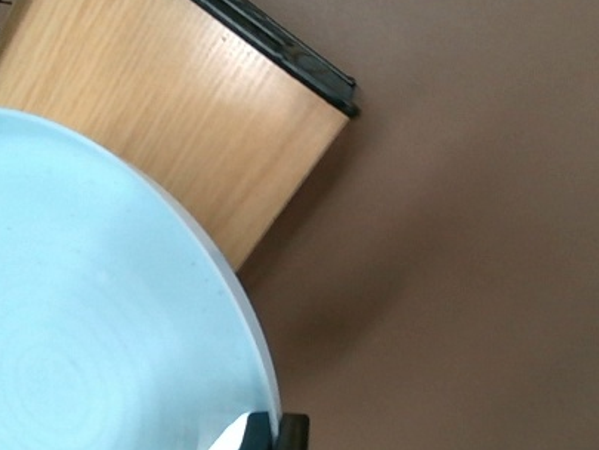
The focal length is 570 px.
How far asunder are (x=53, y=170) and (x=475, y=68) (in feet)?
1.027

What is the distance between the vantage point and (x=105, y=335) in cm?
18.5

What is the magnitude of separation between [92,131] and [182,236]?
0.134 m

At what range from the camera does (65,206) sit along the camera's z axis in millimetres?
177

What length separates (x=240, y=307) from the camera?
0.149 meters

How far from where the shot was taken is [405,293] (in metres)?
0.449

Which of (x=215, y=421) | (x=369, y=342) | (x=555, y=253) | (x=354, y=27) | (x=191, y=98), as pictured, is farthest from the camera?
(x=369, y=342)

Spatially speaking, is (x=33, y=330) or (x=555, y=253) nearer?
(x=33, y=330)

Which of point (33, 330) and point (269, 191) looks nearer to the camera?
point (33, 330)

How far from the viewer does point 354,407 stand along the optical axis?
482mm

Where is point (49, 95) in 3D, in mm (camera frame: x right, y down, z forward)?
(-116, -60, 272)

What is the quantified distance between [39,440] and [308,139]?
16.3 cm

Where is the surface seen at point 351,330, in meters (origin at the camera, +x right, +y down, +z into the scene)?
(0.042, 0.086, 0.463)

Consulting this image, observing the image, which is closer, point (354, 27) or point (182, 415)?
point (182, 415)

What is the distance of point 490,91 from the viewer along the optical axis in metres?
0.402

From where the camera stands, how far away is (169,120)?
0.269 m

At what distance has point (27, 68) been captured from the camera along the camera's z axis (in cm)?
26.9

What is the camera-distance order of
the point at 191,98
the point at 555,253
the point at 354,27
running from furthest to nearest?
the point at 555,253, the point at 354,27, the point at 191,98

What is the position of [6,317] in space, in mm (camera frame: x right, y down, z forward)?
(-99, 31, 195)

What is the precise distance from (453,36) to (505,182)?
0.111 m

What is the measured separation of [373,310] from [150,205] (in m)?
0.315

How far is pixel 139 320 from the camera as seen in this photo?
0.179 meters

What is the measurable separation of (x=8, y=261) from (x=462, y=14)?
0.328 metres
